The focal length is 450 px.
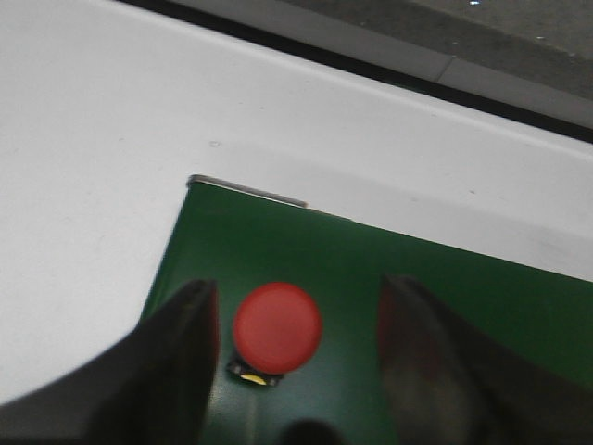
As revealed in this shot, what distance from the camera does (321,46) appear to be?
43.2 centimetres

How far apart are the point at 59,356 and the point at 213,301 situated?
9.75 inches

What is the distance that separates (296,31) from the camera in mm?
420

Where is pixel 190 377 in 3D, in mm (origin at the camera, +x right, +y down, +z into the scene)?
(-21, 35, 90)

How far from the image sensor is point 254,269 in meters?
0.276

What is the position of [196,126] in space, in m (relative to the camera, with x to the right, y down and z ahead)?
(-0.085, -0.063, 0.384)

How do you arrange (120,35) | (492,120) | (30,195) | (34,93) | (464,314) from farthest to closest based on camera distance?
(492,120) → (120,35) → (34,93) → (30,195) → (464,314)

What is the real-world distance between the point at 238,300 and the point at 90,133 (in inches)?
7.80

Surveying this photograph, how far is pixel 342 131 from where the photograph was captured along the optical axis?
408 millimetres

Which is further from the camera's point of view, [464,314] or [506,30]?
[506,30]

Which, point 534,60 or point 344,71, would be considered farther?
point 344,71

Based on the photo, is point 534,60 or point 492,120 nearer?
point 534,60

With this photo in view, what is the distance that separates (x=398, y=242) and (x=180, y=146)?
0.193 metres

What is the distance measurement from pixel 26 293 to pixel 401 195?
0.294 meters

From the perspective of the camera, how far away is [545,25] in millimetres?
363

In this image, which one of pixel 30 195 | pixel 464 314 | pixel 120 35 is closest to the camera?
pixel 464 314

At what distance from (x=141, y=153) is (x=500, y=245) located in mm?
307

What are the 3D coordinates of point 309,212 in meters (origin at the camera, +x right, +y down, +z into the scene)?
(0.008, 0.007, 0.296)

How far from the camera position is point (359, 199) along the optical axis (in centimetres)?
38.3

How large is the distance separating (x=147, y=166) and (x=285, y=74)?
0.504 ft

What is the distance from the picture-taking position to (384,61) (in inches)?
16.80

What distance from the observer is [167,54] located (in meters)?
0.409

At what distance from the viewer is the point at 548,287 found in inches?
11.92
